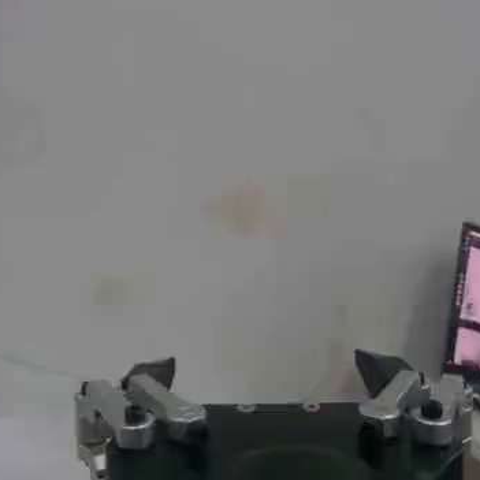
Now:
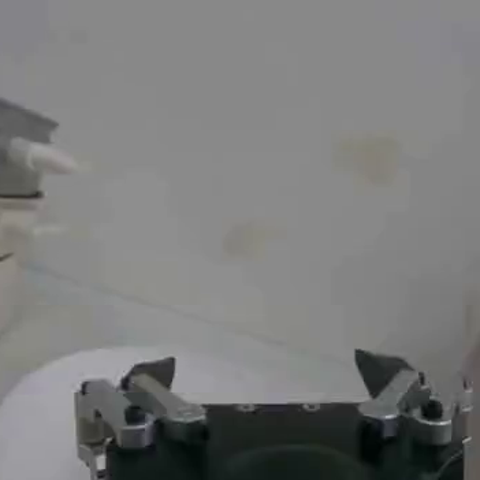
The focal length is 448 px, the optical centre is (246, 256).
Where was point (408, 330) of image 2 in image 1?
[278, 375]
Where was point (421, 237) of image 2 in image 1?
[287, 285]
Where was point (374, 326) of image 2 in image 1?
[245, 372]
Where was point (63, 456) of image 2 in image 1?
out of view
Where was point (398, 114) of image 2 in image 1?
[260, 170]
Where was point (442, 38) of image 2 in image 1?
[297, 103]
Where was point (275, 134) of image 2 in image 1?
[142, 189]
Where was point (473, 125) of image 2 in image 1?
[329, 181]
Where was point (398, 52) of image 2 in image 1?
[257, 114]
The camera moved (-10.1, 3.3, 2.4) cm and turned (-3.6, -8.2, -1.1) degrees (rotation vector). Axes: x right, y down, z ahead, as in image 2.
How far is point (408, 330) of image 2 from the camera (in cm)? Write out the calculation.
Same point in image 1: (278, 375)
Lens distortion: small
With the camera's turn undone = (278, 375) rotated by (3.6, 8.2, 1.1) degrees = (341, 349)
Shift in x = 341 - 408 = -67 px
Pixels from centre = 341 - 246 = 95 px
Depth = (focal length × move right - pixels from centre × move ahead) / shift = (448 × (-10.1) - 95 × 2.4) / (-67) = (-4524.8 - 228) / (-67) = -4752.8 / (-67) = 70.9 cm
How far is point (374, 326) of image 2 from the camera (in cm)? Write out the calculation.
Same point in image 1: (245, 372)
Lens distortion: small
With the camera's turn undone = (245, 372) rotated by (3.6, 8.2, 1.1) degrees = (307, 344)
Shift in x = 307 - 374 = -67 px
Pixels from centre = 307 - 246 = 61 px
Depth = (focal length × move right - pixels from centre × move ahead) / shift = (448 × (-10.1) - 61 × 2.4) / (-67) = (-4524.8 - 146.4) / (-67) = -4671.2 / (-67) = 69.7 cm
